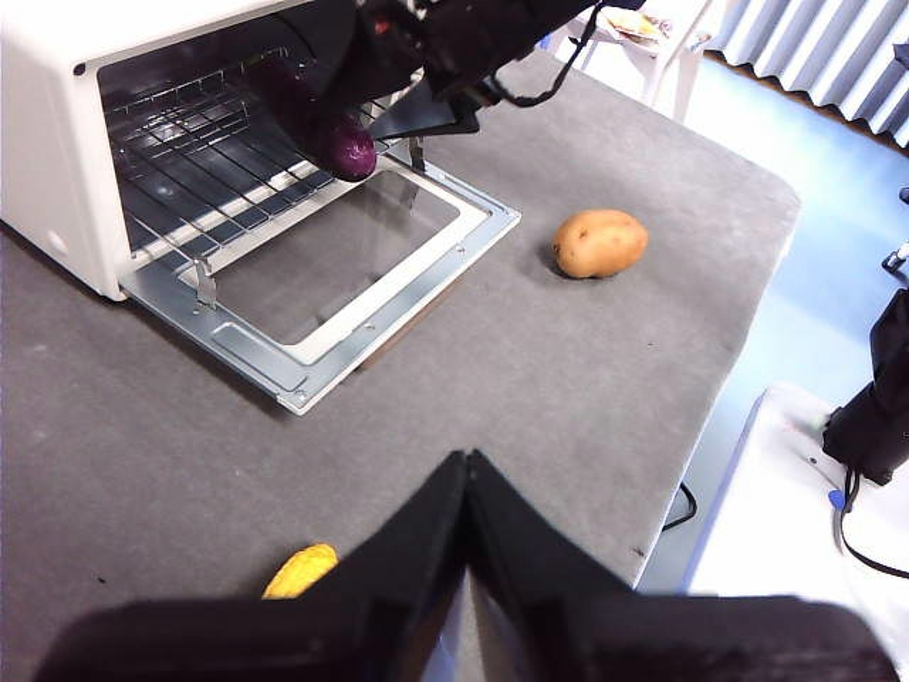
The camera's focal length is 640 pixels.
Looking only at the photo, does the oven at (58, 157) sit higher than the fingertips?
Yes.
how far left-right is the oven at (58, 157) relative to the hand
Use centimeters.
Taken left-right from the claw, the oven at (58, 157) is located 23.0 cm to the left.
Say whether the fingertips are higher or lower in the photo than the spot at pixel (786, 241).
The fingertips are lower in the photo.
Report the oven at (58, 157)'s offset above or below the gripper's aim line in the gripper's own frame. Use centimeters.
The up/down move of the end effector in its own frame that lines it up with the oven at (58, 157) is 4.1 cm up.
